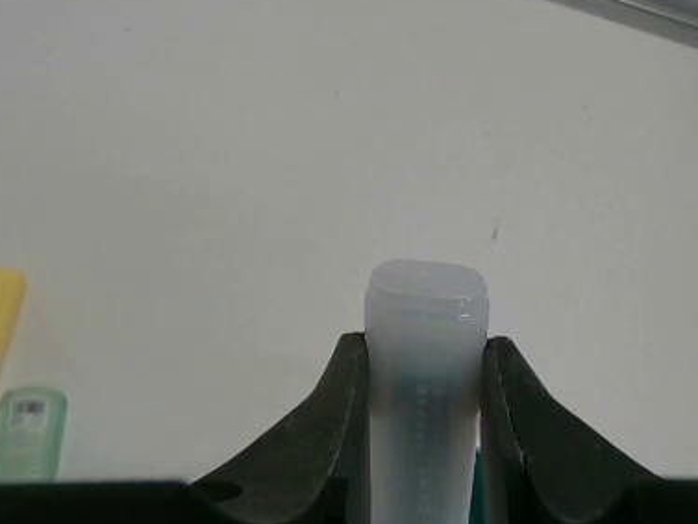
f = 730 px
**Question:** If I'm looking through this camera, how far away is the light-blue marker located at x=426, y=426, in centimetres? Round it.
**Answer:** 14 centimetres

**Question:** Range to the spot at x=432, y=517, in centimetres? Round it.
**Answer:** 15 centimetres

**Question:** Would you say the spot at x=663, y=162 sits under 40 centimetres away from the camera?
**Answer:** No

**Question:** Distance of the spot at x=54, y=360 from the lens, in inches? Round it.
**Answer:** 15 inches

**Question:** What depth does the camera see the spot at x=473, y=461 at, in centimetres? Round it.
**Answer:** 15 centimetres

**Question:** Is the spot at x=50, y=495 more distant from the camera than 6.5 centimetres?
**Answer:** No

